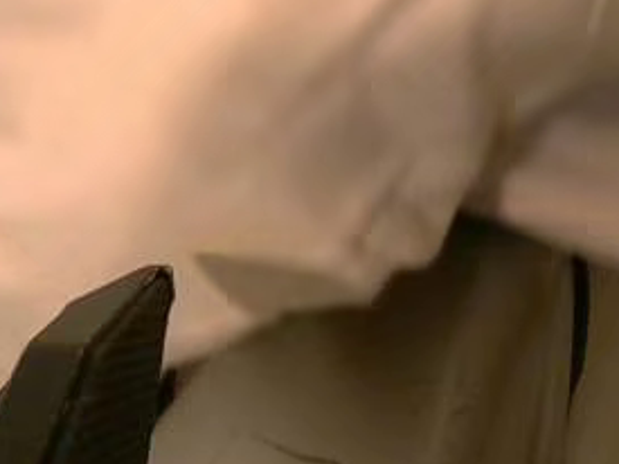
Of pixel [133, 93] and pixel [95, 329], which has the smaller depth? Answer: Pixel [95, 329].
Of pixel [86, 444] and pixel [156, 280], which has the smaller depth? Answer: Pixel [86, 444].
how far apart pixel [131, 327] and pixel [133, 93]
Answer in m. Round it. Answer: Approx. 0.03 m.
